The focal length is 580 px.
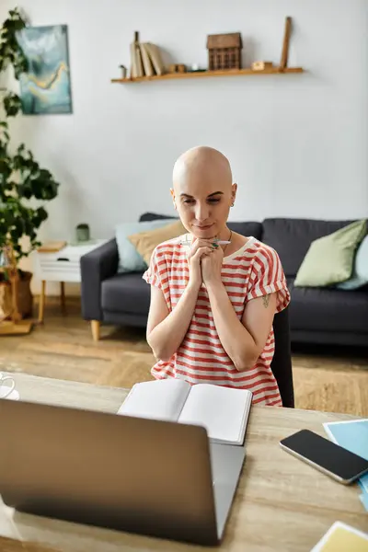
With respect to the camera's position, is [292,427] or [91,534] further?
[292,427]

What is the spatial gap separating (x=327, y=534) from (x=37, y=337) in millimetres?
3131

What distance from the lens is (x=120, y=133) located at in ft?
13.5

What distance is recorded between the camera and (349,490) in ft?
3.06

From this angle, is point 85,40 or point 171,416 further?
point 85,40

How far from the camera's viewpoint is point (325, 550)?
0.79m

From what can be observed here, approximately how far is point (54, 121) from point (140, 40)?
868 millimetres

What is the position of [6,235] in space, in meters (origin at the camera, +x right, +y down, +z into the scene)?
(-1.21, -0.28, 3.92)

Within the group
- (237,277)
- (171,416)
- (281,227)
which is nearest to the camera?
(171,416)

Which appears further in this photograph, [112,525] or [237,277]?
[237,277]

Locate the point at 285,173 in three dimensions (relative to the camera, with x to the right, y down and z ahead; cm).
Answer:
(68, -69, 387)

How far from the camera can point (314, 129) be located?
12.3 ft

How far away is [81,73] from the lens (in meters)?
4.09

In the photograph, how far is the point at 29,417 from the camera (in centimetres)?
78

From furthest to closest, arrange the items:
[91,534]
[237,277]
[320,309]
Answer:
[320,309]
[237,277]
[91,534]

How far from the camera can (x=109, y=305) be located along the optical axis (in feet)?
11.5

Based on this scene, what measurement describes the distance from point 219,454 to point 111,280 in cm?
258

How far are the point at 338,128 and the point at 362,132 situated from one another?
158mm

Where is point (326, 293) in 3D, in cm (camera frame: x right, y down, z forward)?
(80, 10, 322)

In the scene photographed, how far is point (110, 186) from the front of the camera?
4.23m

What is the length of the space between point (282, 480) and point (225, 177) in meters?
0.63

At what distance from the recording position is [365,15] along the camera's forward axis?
3.51 meters

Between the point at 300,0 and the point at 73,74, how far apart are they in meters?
1.63
